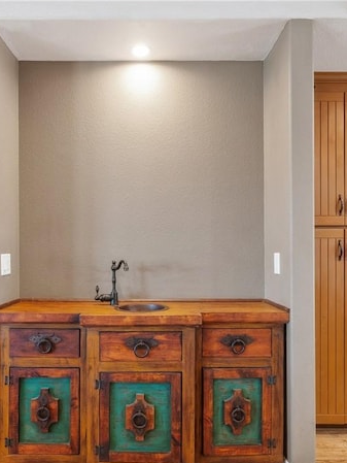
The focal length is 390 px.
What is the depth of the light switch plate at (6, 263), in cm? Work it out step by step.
Edge pixels: (5, 253), (5, 276)
Actual size ≈ 13.8 cm
Size in pixels = 276 - 253 = 23 px
Distance from the camera = focal length × actual size / size in pixels = 390 × 13.8 / 23 = 234.0 cm
